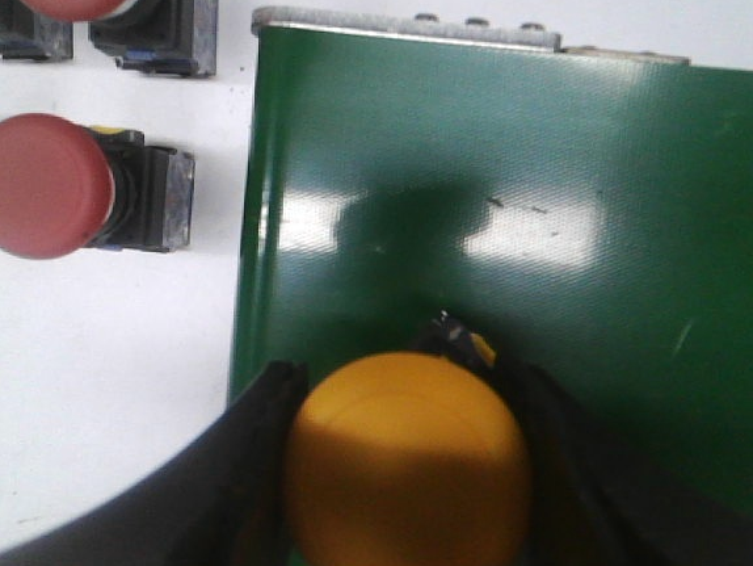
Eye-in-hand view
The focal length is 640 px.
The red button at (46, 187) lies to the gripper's left.
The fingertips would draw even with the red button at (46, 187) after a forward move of 6.7 centimeters.
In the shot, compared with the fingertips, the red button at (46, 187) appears higher.
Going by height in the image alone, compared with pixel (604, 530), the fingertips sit higher.
